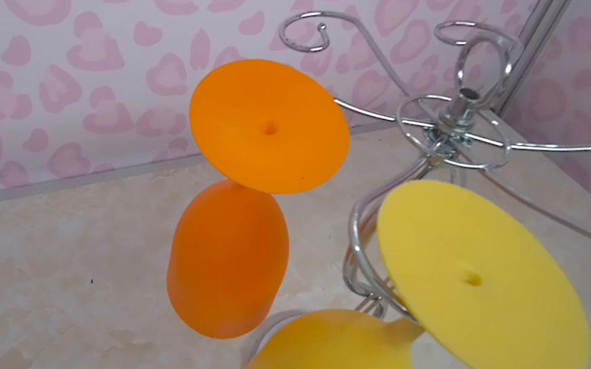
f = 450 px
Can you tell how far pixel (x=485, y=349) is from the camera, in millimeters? 155 mm.
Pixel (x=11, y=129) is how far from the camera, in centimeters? 52.6 cm.
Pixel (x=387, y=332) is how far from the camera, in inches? 8.2 in.
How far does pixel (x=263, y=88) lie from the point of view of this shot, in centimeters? 22.4 cm.
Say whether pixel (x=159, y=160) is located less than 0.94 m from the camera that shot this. Yes.
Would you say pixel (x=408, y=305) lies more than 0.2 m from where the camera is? No.
